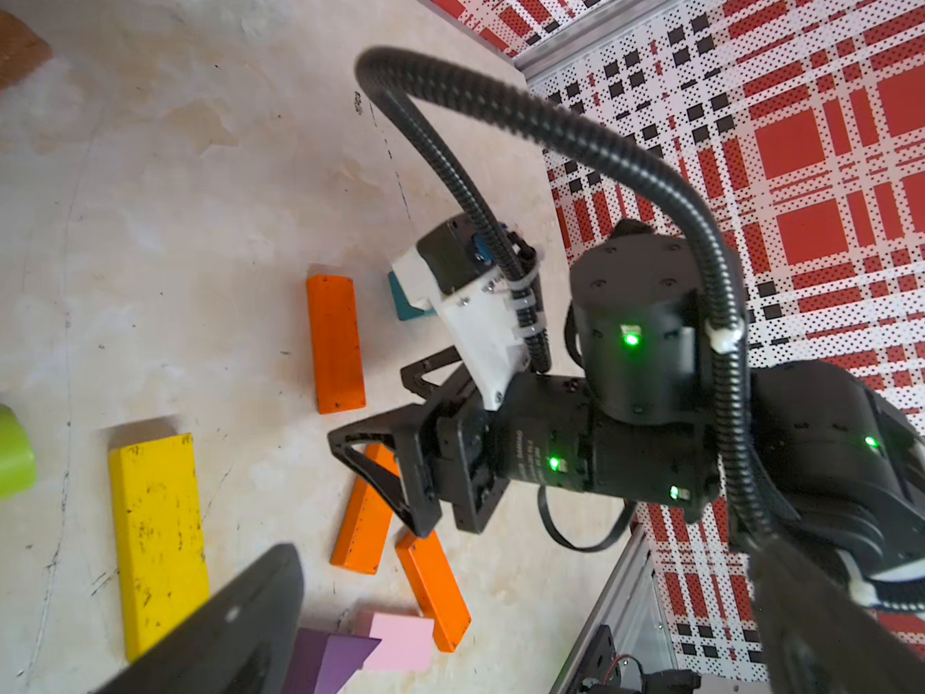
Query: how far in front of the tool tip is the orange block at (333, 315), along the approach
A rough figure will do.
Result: approximately 22 centimeters
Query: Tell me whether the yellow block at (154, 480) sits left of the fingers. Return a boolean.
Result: true
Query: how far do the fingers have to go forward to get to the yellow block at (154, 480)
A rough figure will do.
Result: approximately 9 centimeters
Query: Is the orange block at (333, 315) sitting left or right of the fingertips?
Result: left
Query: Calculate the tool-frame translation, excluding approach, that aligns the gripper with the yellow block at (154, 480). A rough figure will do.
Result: left 17 centimeters and down 8 centimeters
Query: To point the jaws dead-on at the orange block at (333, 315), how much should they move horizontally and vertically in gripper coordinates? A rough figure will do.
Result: left 13 centimeters and down 6 centimeters
